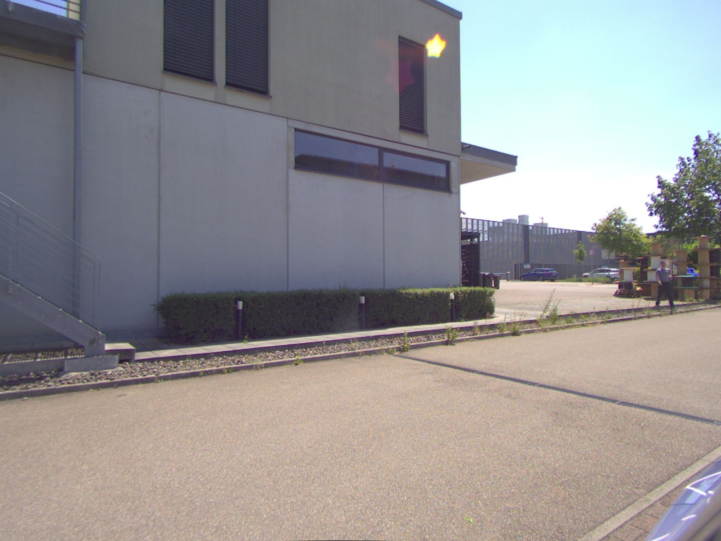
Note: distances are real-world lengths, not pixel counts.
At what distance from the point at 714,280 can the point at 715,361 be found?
17.5 metres

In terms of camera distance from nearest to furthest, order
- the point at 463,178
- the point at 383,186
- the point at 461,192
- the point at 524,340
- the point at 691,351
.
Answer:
the point at 691,351 → the point at 524,340 → the point at 383,186 → the point at 461,192 → the point at 463,178

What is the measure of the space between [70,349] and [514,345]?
7.80 m

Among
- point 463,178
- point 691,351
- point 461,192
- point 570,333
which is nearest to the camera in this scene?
point 691,351

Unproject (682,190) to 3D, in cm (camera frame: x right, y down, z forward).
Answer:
(2189, -528, 3136)

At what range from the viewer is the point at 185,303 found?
309 inches

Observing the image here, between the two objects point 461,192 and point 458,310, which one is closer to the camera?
point 458,310

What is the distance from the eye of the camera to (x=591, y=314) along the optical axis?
1377 cm

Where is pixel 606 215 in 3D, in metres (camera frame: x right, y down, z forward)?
(23.11, -4.95, 43.03)

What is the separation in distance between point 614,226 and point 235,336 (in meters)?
41.9

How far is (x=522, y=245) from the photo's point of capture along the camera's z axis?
74.8 meters

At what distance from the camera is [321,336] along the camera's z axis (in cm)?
886

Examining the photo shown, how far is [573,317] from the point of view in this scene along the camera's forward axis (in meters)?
12.7

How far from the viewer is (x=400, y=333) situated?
944 centimetres

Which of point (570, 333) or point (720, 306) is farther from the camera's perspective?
point (720, 306)

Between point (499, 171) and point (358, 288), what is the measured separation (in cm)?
860

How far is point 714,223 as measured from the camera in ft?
98.6

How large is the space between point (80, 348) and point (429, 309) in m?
7.66

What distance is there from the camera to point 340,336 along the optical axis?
863 centimetres

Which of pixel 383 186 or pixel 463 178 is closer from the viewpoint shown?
pixel 383 186

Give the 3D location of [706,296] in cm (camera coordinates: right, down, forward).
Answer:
(1453, 107, 1948)

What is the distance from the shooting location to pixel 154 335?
8644mm

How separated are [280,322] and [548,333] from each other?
20.7ft
